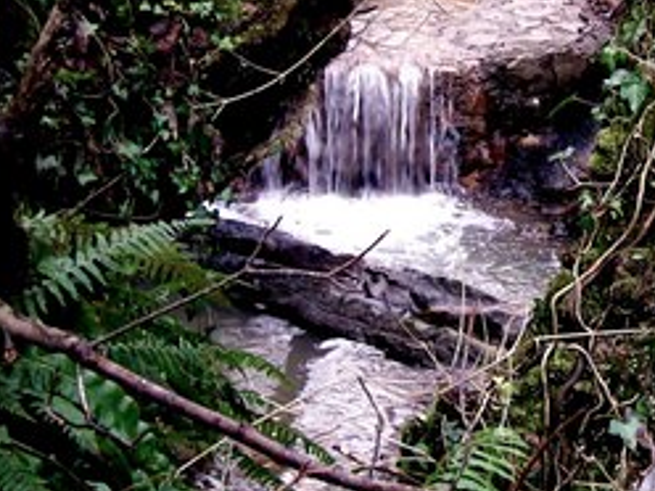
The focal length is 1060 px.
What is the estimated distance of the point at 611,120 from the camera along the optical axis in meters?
3.76

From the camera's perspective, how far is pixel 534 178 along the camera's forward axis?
29.2ft

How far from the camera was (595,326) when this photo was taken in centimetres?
332

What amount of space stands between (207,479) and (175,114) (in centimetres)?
158

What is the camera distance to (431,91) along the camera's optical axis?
887 cm

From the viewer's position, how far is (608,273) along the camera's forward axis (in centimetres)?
337

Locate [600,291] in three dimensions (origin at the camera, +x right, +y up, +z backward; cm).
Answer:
(89, -15, -336)

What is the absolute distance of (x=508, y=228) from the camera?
8377 millimetres

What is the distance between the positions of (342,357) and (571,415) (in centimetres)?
350

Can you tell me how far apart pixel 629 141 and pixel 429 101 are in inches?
217

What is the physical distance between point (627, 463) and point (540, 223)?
17.8 ft

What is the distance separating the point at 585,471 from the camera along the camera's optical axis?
10.4 ft

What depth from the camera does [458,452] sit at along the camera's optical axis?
310 centimetres

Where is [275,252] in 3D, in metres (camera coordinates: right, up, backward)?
(-0.31, -0.04, -7.09)

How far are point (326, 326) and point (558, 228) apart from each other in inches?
100

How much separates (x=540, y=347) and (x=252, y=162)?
1508mm

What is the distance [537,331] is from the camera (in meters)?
3.40

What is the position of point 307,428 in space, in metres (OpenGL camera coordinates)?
(-0.08, -0.97, -5.82)
